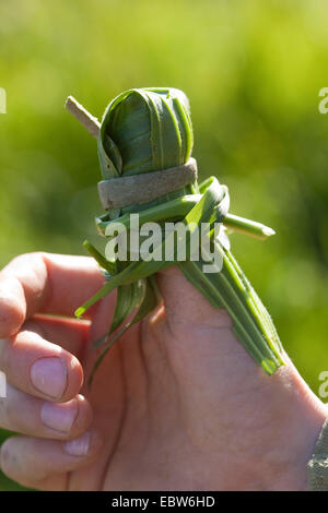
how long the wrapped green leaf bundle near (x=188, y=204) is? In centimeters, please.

approx. 9.0cm

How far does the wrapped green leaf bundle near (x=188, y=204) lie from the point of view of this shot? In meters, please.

approx. 0.280m

